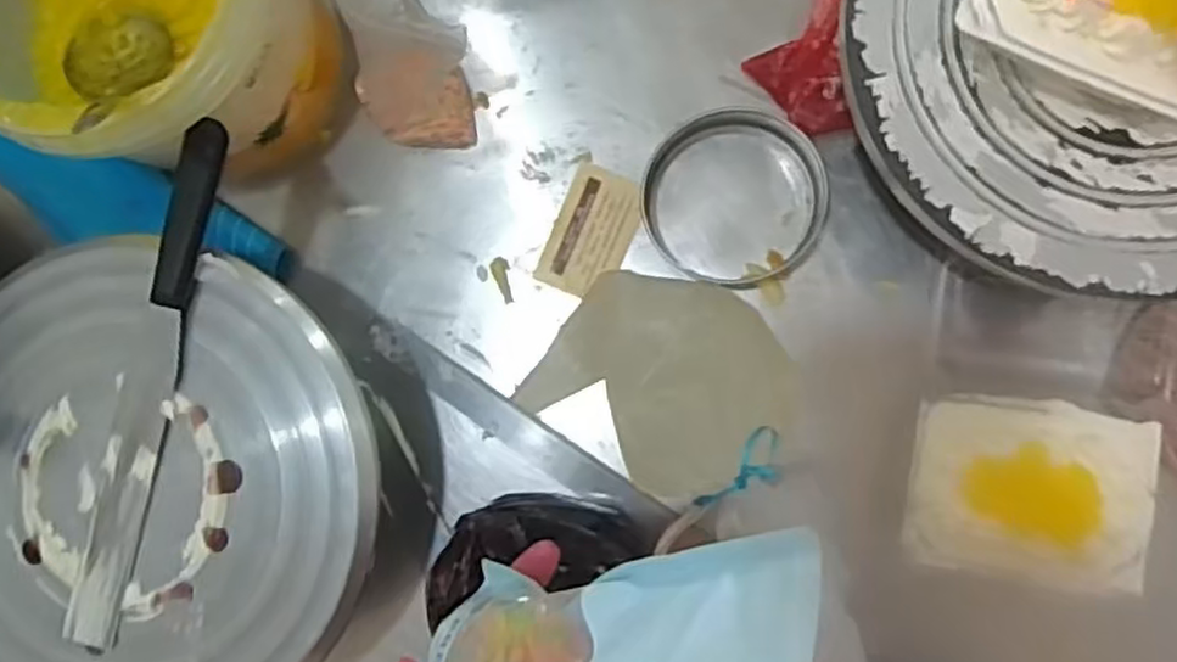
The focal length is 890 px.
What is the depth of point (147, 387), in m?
0.510
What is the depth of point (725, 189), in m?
0.560
